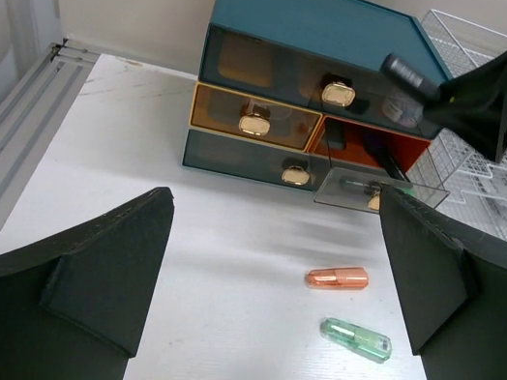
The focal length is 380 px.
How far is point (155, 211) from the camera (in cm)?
13.1
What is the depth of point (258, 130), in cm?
48.7
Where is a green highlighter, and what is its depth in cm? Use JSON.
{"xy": [364, 341], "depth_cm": 44.1}
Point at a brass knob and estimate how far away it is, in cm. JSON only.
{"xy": [295, 176], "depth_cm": 54.9}
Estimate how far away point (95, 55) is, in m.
0.68
